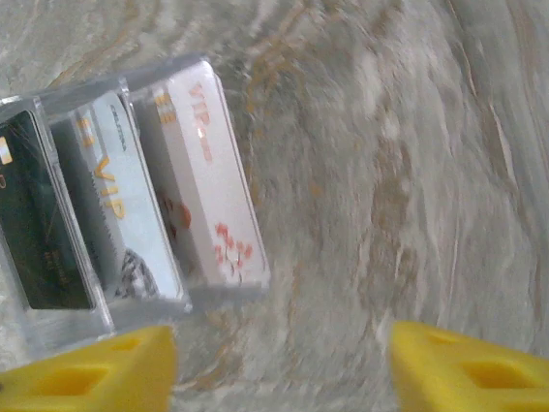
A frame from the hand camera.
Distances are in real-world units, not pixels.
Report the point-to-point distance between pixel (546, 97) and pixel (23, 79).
approx. 13.2 in
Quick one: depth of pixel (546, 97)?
approx. 10.6 in
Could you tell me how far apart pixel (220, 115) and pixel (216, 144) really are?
approx. 0.5 in
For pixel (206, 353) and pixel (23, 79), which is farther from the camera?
pixel (206, 353)
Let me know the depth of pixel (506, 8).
approx. 10.0 in
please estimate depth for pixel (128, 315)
approx. 6.6 in
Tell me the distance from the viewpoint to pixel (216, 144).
approx. 5.9 in
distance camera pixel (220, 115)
approx. 5.8 in
